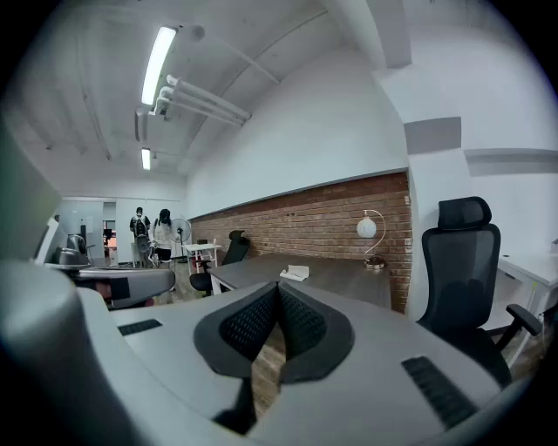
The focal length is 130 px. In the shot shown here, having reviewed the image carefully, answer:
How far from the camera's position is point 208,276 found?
146.2 centimetres

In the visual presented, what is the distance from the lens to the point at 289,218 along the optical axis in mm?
1461

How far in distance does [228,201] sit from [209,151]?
1.770m

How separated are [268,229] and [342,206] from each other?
3.057 ft

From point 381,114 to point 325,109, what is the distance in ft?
1.663

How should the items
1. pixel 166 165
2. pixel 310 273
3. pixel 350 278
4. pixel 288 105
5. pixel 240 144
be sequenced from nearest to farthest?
1. pixel 350 278
2. pixel 310 273
3. pixel 288 105
4. pixel 240 144
5. pixel 166 165

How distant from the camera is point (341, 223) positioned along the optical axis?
1.090 meters

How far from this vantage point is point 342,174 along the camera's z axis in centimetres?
94.5

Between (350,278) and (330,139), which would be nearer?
(350,278)

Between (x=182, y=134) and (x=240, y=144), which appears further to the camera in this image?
(x=182, y=134)

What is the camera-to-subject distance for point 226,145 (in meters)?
2.191

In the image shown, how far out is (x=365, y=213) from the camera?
2.714 feet

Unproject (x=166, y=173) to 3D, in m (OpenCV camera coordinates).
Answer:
(-4.102, -1.726, 3.775)

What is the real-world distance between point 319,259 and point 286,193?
0.747m

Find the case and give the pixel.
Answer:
[296, 273]

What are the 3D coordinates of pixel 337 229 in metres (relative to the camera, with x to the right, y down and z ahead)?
(0.516, 0.075, 1.110)

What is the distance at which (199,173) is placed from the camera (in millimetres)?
3246

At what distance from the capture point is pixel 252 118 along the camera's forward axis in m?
1.678
